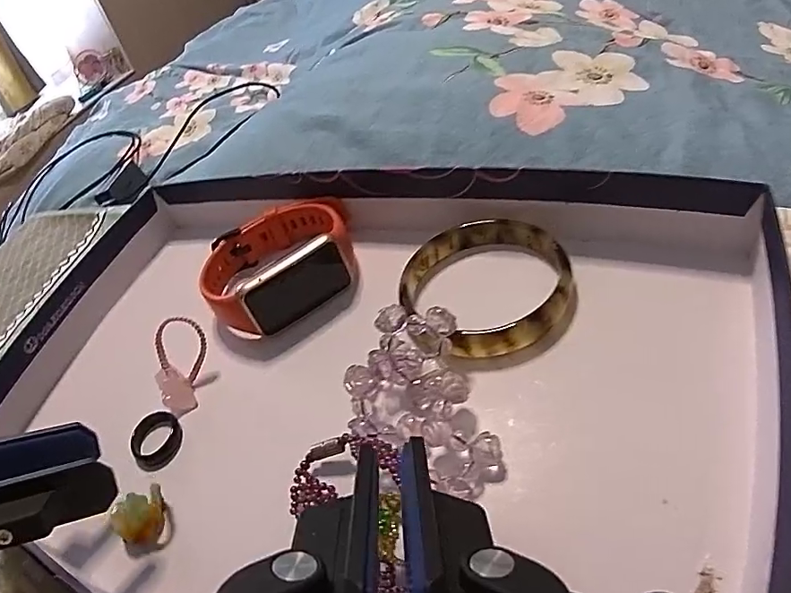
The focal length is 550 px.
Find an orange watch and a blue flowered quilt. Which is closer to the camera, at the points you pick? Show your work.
Orange watch: pixel (256, 296), depth ≈ 20.0 cm
Blue flowered quilt: pixel (655, 17), depth ≈ 53.8 cm
Comparison: 20.0 < 53.8
Closer: orange watch
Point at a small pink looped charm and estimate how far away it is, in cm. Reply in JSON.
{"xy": [177, 393], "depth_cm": 20.4}
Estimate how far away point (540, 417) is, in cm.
15.6
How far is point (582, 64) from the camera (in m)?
0.43
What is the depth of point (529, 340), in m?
0.17
